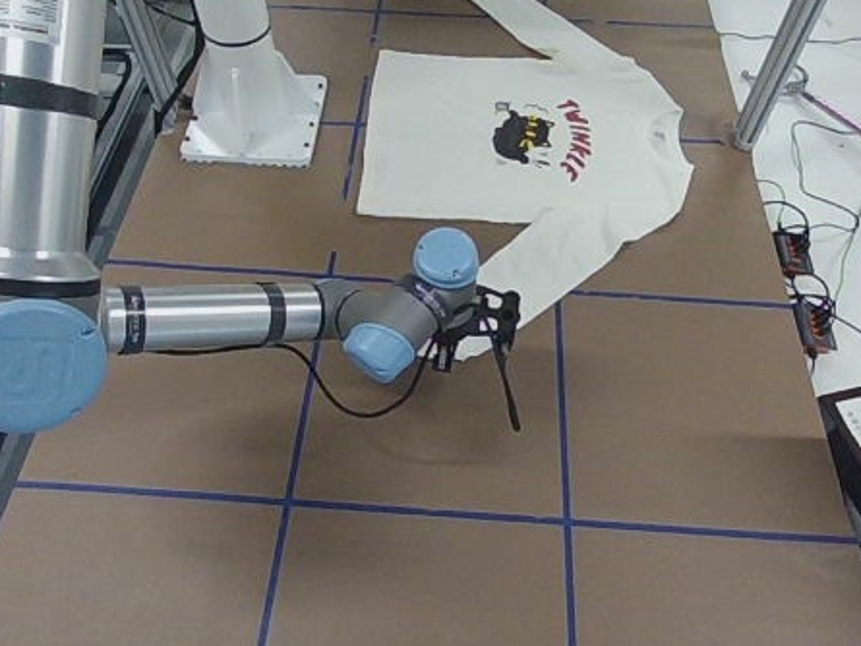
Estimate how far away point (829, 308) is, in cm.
130.0
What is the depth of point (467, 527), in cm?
100.5
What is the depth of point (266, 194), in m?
1.37
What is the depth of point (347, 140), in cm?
145.8
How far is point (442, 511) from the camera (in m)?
1.02
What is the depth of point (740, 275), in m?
1.27
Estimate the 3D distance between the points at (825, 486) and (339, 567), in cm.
71.0
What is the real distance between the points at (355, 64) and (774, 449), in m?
1.14
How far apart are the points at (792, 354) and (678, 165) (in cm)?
44.4
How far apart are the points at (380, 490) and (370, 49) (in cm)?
104.3
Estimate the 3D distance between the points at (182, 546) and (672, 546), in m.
0.68
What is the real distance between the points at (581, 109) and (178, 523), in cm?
111.7
